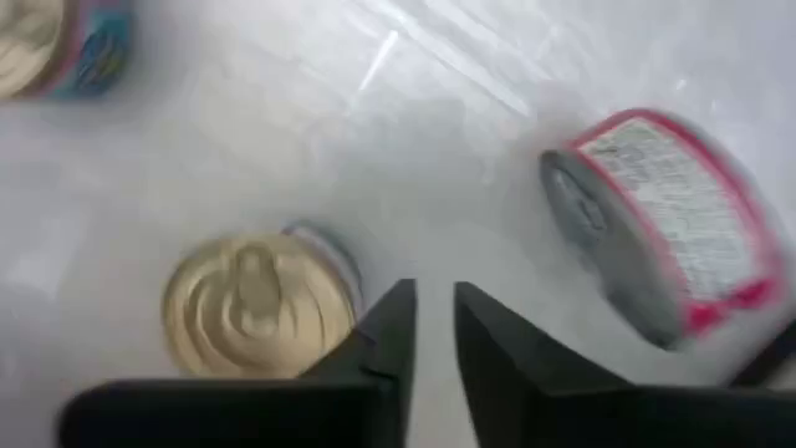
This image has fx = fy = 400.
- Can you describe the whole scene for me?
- A blurry view looks down on a whitish, glossy surface with a few tins on it. One tin with a gold pull-tab lid is left of centre, a tin with a red and white label lies on its side at the right, and another is cut off at the top left. Black gripper fingers reach in from the bottom.
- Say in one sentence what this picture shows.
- Three small tins are spread out on a pale, shiny surface, with black gripper fingers at the bottom edge.
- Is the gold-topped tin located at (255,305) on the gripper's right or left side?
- left
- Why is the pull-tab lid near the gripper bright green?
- That lid isn't green; it is gold.
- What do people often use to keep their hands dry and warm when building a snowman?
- Waterproof gloves or mittens
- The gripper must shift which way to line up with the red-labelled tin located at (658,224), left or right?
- right
